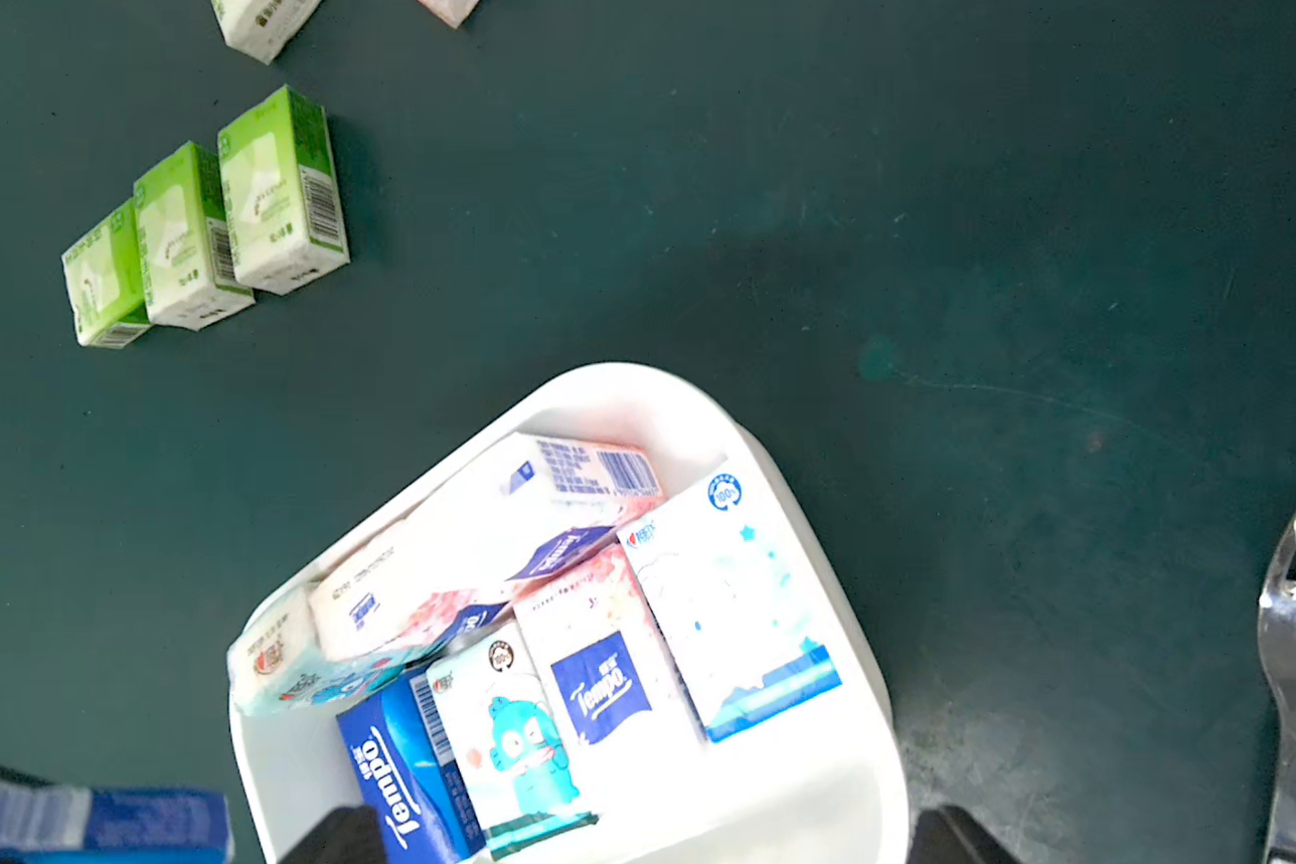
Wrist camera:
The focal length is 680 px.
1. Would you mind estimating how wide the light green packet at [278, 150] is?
5.4 cm.
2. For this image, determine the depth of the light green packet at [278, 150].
31.5 cm.
